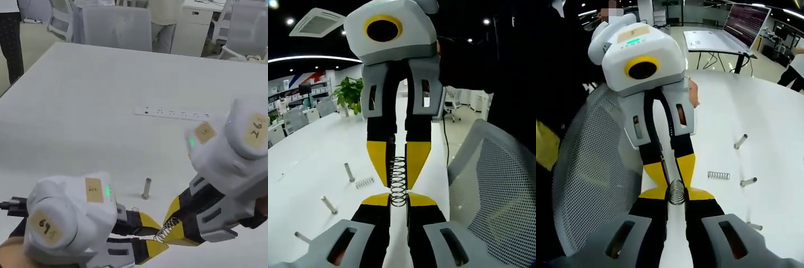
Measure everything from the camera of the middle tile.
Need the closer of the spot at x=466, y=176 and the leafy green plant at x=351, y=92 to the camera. It looks like the spot at x=466, y=176 is nearer.
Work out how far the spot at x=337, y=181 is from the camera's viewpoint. Looks like 28.3 cm.
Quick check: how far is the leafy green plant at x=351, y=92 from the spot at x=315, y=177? ~58.0 cm
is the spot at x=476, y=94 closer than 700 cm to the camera yes
